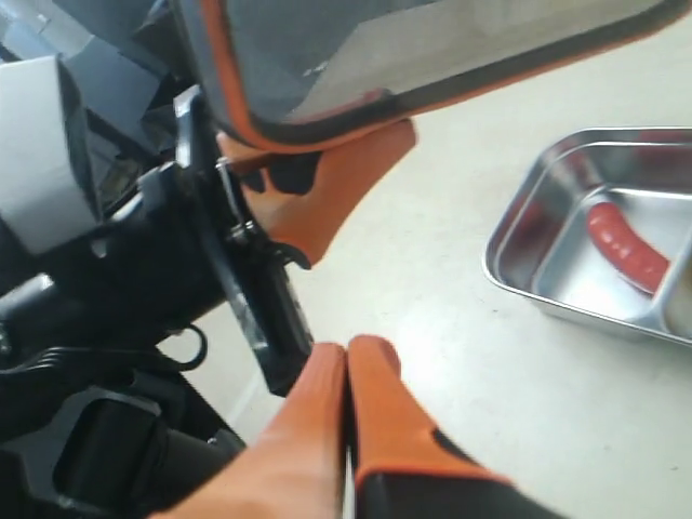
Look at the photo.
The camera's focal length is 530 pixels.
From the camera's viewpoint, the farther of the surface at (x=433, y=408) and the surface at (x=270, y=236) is the surface at (x=433, y=408).
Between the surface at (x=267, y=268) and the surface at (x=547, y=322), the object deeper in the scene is the surface at (x=547, y=322).
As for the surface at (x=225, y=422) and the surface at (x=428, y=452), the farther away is the surface at (x=225, y=422).
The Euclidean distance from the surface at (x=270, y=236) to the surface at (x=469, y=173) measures 41.0cm.
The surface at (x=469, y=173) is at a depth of 58.2cm.
